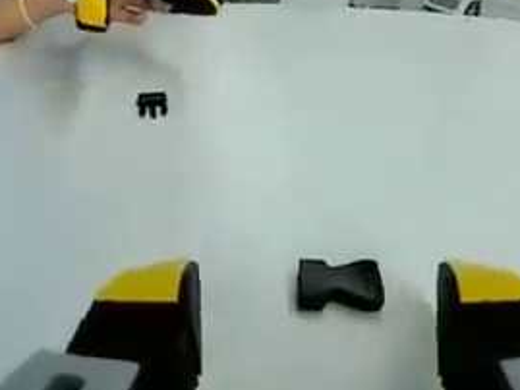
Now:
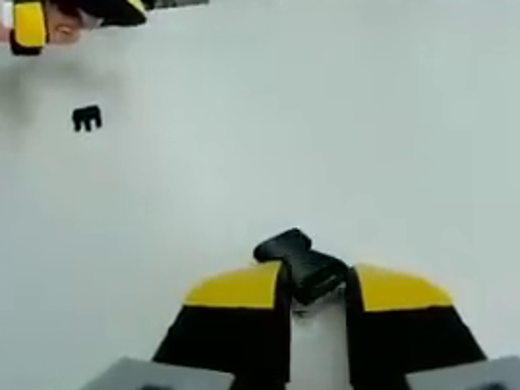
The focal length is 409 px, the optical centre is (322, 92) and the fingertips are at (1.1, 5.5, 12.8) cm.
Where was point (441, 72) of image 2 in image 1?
[508, 104]
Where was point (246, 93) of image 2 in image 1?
[313, 100]
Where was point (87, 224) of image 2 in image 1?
[137, 213]
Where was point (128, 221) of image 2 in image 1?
[180, 215]
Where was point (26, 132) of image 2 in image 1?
[82, 110]
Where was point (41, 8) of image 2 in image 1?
out of view
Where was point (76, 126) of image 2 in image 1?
[140, 111]
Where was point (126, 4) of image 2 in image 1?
out of view
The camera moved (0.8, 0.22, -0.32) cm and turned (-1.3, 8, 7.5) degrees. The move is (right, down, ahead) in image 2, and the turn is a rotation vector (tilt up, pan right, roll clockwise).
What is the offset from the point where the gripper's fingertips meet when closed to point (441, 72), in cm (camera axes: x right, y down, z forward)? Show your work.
In image 1: (508, 104)
Lens distortion: too large to triangulate
Estimated depth ≈ 34.8 cm
Right of the camera ≈ 10.5 cm
Down from the camera ≈ -1.8 cm
Offset = (right, down, depth) - fingertips = (10.5, -1.8, 34.8) - (1.1, 5.5, 12.8) = (9.4, -7.3, 22.0) cm
Is that point where the fingertips would close? no
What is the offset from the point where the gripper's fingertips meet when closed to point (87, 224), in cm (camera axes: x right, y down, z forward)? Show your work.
In image 1: (137, 213)
Lens distortion: too large to triangulate
Estimated depth ≈ 14.6 cm
Right of the camera ≈ -9.9 cm
Down from the camera ≈ 5.6 cm
Offset = (right, down, depth) - fingertips = (-9.9, 5.6, 14.6) - (1.1, 5.5, 12.8) = (-11.0, 0.1, 1.8) cm
Is that point where the fingertips would close? no
